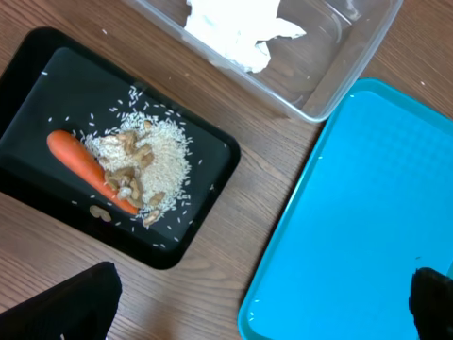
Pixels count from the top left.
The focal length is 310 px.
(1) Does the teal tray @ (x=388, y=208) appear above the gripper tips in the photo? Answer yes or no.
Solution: yes
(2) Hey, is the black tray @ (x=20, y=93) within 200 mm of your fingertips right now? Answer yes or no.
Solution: no
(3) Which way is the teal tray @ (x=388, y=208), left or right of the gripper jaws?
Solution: right
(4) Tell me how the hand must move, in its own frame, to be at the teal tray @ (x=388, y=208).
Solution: right: 181 mm, down: 179 mm, forward: 316 mm
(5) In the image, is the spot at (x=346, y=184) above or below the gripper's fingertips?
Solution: above
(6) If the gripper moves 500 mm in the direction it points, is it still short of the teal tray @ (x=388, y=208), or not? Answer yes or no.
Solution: no
